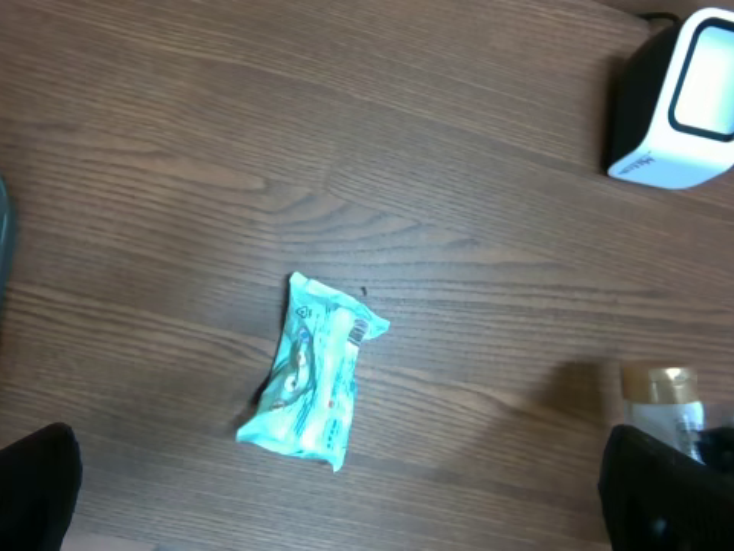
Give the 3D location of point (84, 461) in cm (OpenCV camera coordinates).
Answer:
(-20.1, 13.2, 33.8)

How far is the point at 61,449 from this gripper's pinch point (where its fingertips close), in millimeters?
48

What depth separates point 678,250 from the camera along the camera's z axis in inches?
18.79

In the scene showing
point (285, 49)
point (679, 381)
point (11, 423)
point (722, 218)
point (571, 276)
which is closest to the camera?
point (11, 423)

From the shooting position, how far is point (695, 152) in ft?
1.366

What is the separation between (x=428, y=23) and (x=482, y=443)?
0.359m

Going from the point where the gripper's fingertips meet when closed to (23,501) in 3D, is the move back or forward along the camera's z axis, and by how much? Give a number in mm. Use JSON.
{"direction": "back", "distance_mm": 22}

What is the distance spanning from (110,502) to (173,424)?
0.224 feet

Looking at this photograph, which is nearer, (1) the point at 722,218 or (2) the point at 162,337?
(2) the point at 162,337

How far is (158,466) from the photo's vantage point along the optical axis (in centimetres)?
35.0

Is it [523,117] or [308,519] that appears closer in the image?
[308,519]

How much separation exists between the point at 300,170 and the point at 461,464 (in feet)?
0.886

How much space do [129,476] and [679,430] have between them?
0.393 meters

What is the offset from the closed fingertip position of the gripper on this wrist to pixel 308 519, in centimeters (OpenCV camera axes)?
(-3.8, 15.1, 27.8)

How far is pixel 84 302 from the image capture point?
347 millimetres

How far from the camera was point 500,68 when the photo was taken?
1.473 feet

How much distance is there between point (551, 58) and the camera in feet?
1.518

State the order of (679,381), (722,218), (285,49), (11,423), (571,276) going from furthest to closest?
(722,218) → (571,276) → (285,49) → (679,381) → (11,423)

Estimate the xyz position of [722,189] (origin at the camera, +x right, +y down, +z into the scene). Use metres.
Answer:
(0.340, -0.083, 0.496)

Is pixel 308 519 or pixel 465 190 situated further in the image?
pixel 465 190

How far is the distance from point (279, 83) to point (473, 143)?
172 mm

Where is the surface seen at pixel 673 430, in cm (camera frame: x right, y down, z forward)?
(21.6, 11.0, 36.3)

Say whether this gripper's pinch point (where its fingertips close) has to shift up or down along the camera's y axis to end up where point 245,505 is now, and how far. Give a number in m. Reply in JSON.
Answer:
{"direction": "down", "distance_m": 0.137}

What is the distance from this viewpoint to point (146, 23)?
0.376 meters

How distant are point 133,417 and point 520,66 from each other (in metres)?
0.435

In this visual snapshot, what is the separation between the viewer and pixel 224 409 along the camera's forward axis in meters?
0.364

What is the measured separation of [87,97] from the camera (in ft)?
1.183
